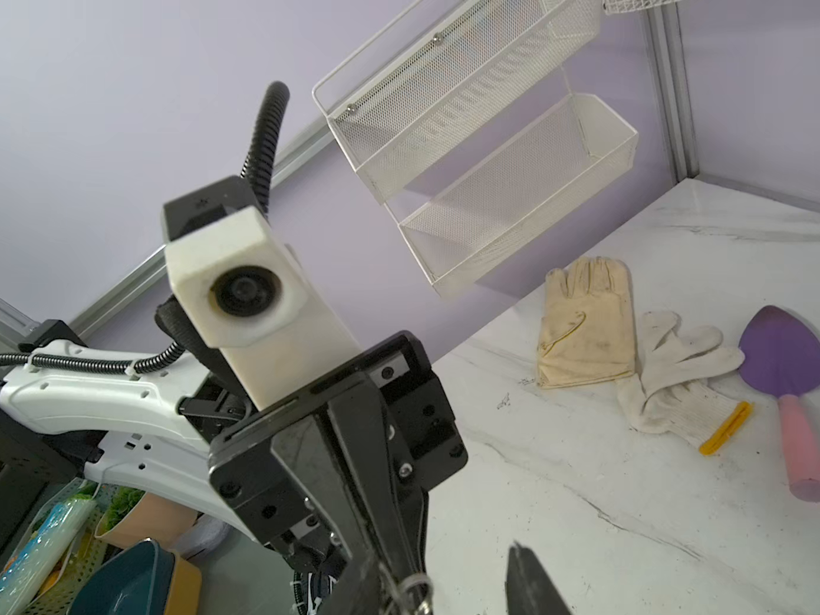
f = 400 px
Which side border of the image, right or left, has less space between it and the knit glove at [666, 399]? right
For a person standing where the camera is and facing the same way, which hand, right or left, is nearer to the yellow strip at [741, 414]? right
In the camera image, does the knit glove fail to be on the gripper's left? yes
